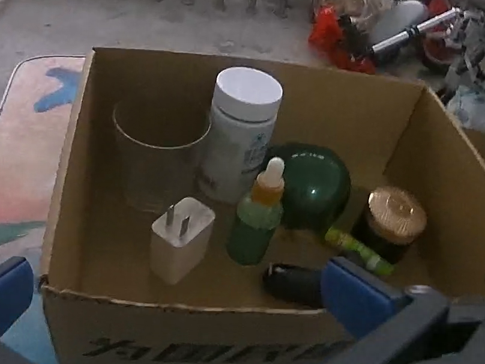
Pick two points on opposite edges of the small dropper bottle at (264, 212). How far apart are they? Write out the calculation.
Real size ≈ 3.0 cm
Edge pixels: (241, 202), (280, 220)
Apparent size = √((280 − 241)² + (220 − 202)²) = 43 px
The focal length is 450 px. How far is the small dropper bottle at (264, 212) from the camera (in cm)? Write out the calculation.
Depth = focal length × real size ÷ apparent size = 450 × 3.0 ÷ 43 = 31.4 cm
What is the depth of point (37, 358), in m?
0.27
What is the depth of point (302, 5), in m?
1.96
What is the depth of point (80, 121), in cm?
28.4
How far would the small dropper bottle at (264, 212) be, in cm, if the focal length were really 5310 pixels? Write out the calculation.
Depth = focal length × real size ÷ apparent size = 5310 × 3.0 ÷ 43 = 370.5 cm
